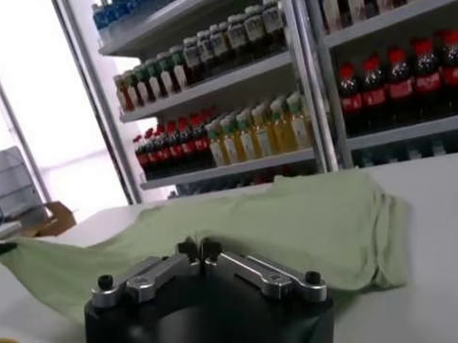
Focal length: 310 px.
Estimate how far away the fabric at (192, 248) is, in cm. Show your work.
Real span ≈ 55.5 cm
Edges: (10, 269), (405, 225)
Span in pixels = √((405 - 10)² + (269 - 225)²) = 397 px
Depth = focal length · real span / span in pixels = 310 · 55.5 / 397 = 43.3 cm
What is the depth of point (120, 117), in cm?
160.0
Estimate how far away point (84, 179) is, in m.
2.819
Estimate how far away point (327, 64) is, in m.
1.067
